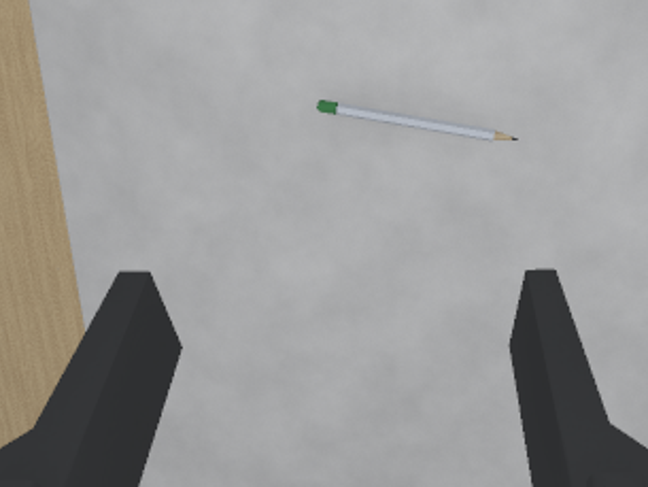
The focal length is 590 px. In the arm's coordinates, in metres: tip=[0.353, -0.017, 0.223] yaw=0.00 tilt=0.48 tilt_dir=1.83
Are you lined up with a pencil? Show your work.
Pencil: at (411, 122)
Going straight down, the gripper lands at: (440, 107)
Error right in the image ≈ -0.018 m
Error up in the image ≈ -0.009 m
Image right, in the arm's axes = (cos(yaw), sin(yaw)) = (cos(0.00), sin(0.00)) = (1.000, 0.000)
Image up, in the arm's axes = (-sin(yaw), cos(yaw)) = (0.000, 1.000)
Move = error right × image right + error up × image up = -0.018 × (1.000, 0.000) + (-0.009) × (0.000, 1.000) = (-0.018, -0.009) m
New position = tip + move = (0.353, -0.017) + (-0.018, -0.009) = (0.335, -0.026) m
Length of the move = √((-0.018)² + (-0.009)²) = 0.02012 m
Lined up (within 0.02 m)? 0.02012 ≥ 0.02, so no
